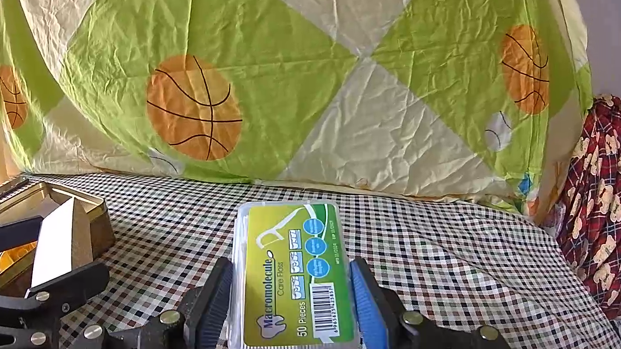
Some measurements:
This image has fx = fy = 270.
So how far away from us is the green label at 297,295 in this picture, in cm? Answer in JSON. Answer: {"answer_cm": 10.2}
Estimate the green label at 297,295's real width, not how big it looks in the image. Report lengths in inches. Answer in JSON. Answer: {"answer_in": 1.6}
